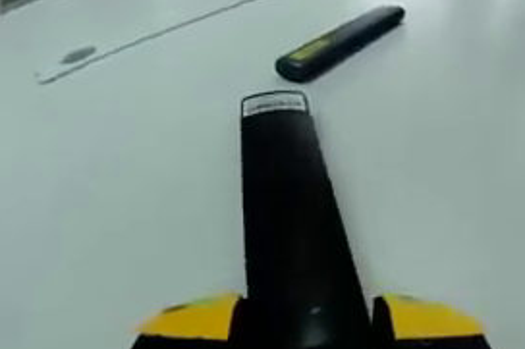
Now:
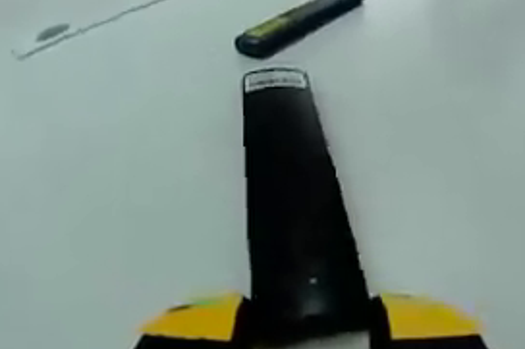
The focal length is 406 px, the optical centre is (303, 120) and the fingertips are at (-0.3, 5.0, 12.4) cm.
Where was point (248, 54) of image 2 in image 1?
[287, 78]
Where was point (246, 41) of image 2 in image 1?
[288, 64]
